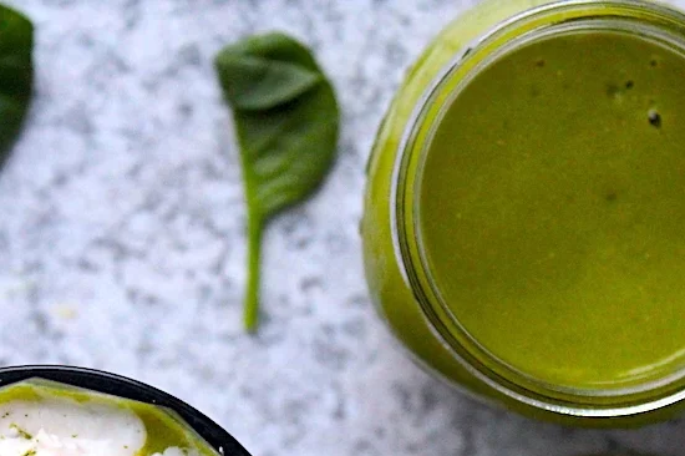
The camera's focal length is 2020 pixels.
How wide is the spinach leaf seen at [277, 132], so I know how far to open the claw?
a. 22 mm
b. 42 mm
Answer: a
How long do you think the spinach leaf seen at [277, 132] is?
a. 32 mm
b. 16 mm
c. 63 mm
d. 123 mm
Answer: c
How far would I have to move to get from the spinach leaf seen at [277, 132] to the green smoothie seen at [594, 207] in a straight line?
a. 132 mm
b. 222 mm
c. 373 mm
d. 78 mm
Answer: d
